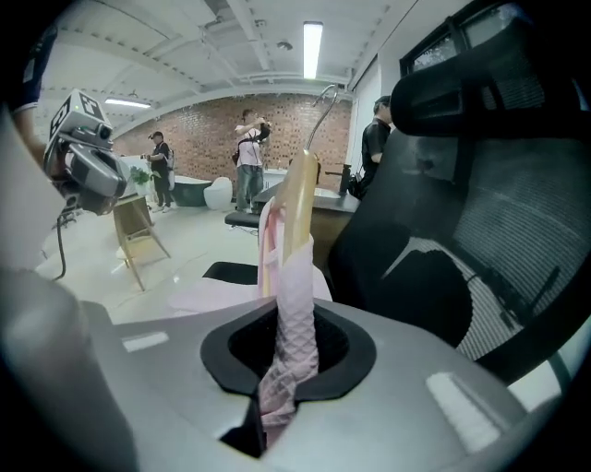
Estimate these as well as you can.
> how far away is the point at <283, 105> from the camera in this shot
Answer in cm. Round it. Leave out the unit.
228
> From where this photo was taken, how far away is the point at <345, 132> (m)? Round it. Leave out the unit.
2.43
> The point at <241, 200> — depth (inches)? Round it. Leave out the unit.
82
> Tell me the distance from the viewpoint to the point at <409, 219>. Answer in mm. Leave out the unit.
219
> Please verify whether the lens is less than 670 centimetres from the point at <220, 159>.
Yep
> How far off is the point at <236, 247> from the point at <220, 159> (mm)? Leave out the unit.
2471
